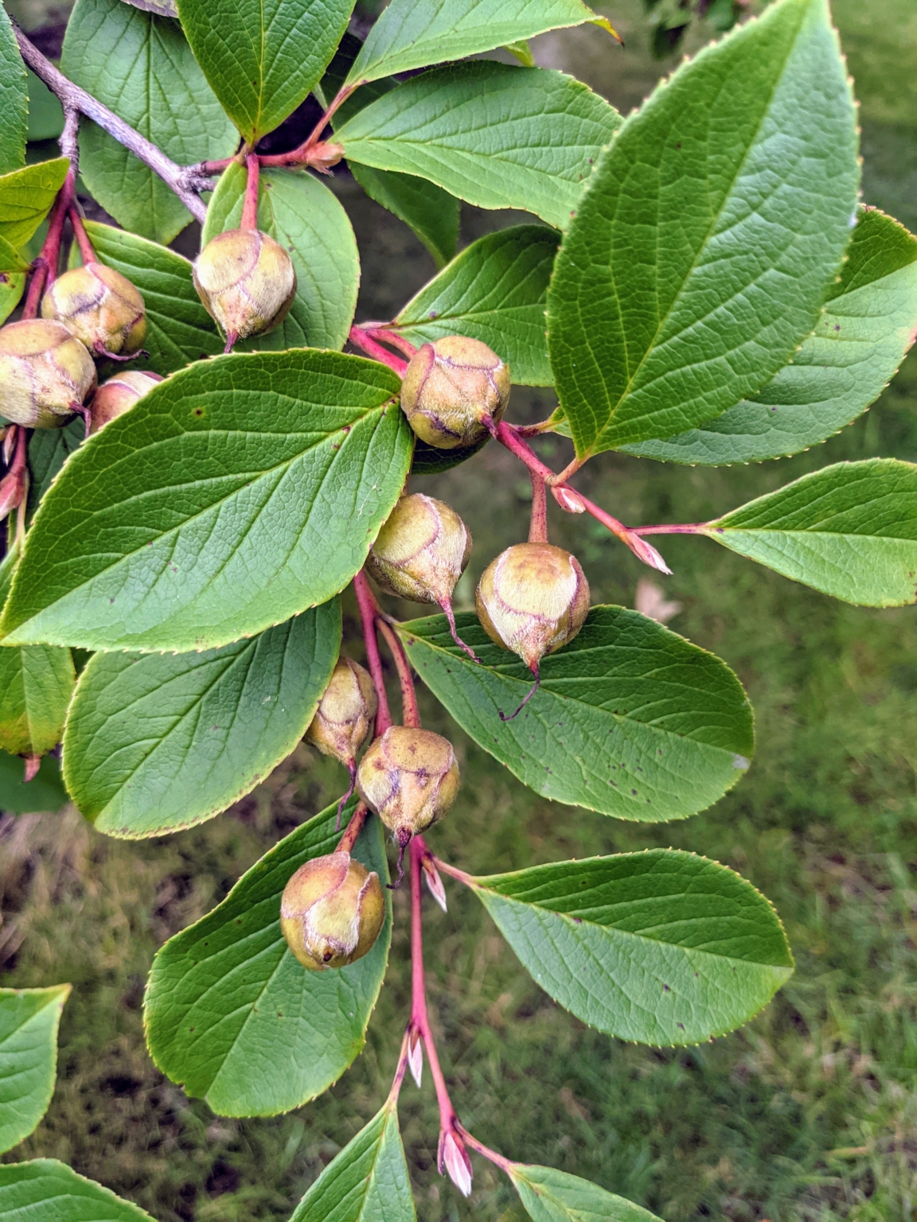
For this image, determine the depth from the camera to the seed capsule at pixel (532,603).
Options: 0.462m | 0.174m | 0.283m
0.174m
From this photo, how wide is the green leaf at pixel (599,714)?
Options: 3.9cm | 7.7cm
3.9cm
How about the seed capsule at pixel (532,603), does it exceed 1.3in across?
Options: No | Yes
No
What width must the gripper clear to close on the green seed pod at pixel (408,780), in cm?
1.7cm.
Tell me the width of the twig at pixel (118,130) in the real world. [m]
0.004m.
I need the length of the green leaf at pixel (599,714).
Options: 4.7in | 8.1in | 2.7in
2.7in
